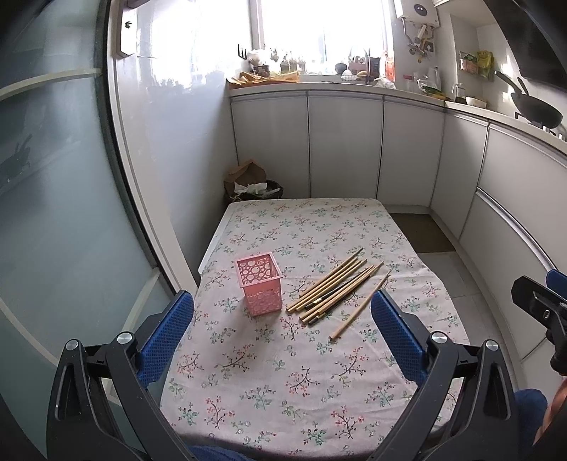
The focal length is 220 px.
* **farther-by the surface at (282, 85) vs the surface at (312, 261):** 14 inches.
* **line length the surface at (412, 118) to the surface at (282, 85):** 28 inches.
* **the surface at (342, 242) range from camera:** 24 inches.
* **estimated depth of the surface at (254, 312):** 16 inches.
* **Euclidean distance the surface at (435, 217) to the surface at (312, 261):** 43 inches.
